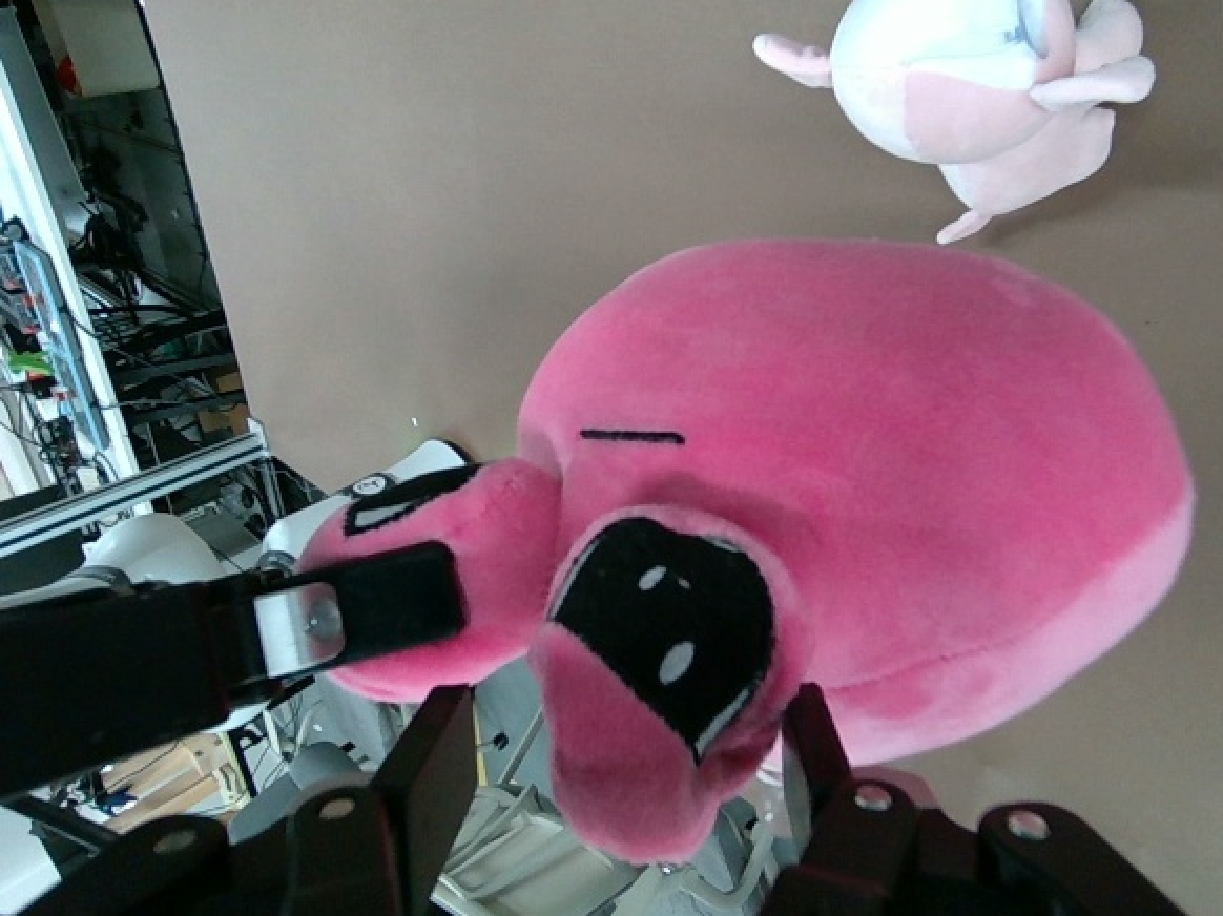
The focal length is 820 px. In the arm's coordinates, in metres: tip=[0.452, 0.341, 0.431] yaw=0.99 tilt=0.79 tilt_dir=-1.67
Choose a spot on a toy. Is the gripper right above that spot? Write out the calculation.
Toy: pixel (959, 66)
Where the gripper would land: (624, 717)
Error right in the image: about -0.062 m, ignoring height (the point only appears right of the landing spot because of the viewpoint)
Error up in the image: about 0.111 m
Image right, in the arm's axes = (cos(yaw), sin(yaw)) = (cos(0.99), sin(0.99)) = (0.549, 0.836)
Image up, in the arm's axes = (-sin(yaw), cos(yaw)) = (-0.836, 0.549)
Move = error right * image right + error up * image up = -0.062 * (0.549, 0.836) + 0.111 * (-0.836, 0.549) = (-0.127, 0.009) m
New position = tip + move = (0.452, 0.341) + (-0.127, 0.009) = (0.325, 0.350) m
Length of the move = sqrt((-0.127)^2 + 0.009^2) = 0.127 m
Lined up (within 0.02 m)? 0.127 >= 0.02, so no
